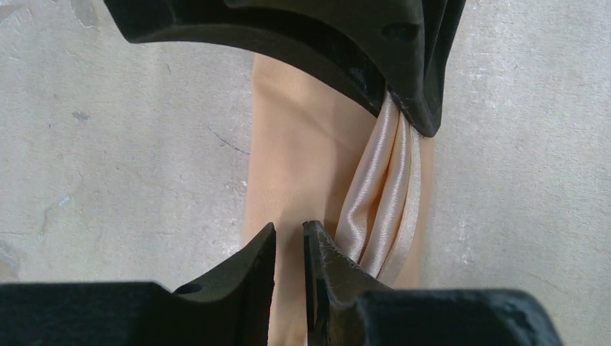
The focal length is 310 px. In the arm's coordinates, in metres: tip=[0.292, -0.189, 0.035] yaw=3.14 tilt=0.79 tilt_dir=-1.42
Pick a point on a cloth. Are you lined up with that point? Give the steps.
Cloth: pixel (340, 169)
Spot straight below the gripper: (300, 221)
Error right in the image ≈ 0.021 m
Error up in the image ≈ 0.027 m
Image right, in the arm's axes = (cos(yaw), sin(yaw)) = (cos(3.14), sin(3.14)) = (-1.000, 0.002)
Image up, in the arm's axes = (-sin(yaw), cos(yaw)) = (-0.002, -1.000)
Move = error right × image right + error up × image up = 0.021 × (-1.000, 0.002) + 0.027 × (-0.002, -1.000) = (-0.021, -0.027) m
Target = tip + move = (0.292, -0.189) + (-0.021, -0.027) = (0.271, -0.216) m
Distance to move = √((-0.021)² + (-0.027)²) = 0.034 m
Lined up (within 0.02 m)? 0.034 ≥ 0.02, so no
